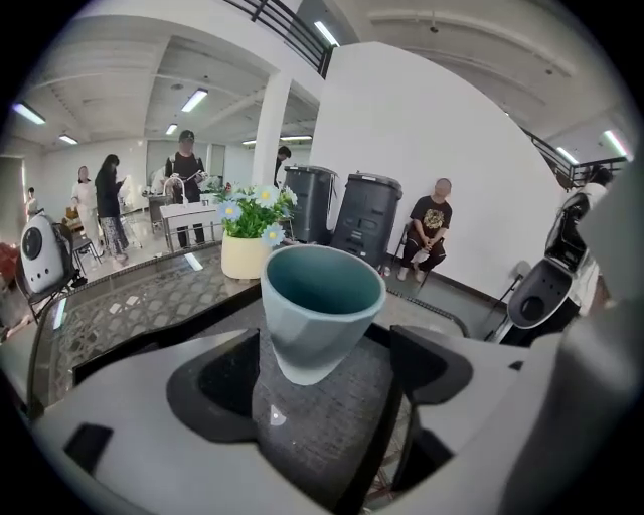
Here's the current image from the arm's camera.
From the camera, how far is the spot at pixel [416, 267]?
Approx. 188 cm

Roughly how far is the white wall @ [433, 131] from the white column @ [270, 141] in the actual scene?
Approx. 218 cm

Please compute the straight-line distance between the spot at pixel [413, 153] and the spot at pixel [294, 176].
Approx. 163 cm

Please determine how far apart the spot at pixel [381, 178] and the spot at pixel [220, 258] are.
Approx. 143 cm

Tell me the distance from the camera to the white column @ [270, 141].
Approx. 164 cm

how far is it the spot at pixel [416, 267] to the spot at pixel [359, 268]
Approx. 215 cm

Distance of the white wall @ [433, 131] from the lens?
Approx. 142 cm

